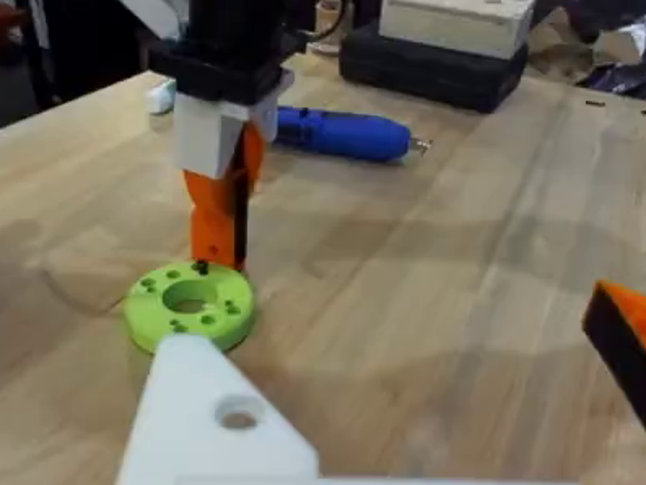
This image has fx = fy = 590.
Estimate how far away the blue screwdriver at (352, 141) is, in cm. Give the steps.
Real size: about 4.4 cm
Edge pixels: (350, 156), (356, 114)
Size in the image = sqrt((356 - 350)^2 + (156 - 114)^2) = 42 px
Depth = focal length * real size / size in the image = 590 * 4.4 / 42 = 61.8 cm
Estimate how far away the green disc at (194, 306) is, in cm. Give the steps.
Real size: about 8.5 cm
Edge pixels: (126, 306), (253, 306)
Size in the image = 253 - 126 = 127 px
Depth = focal length * real size / size in the image = 590 * 8.5 / 127 = 39.5 cm
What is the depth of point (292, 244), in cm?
50.7
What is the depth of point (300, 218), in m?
0.542
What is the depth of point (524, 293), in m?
0.470
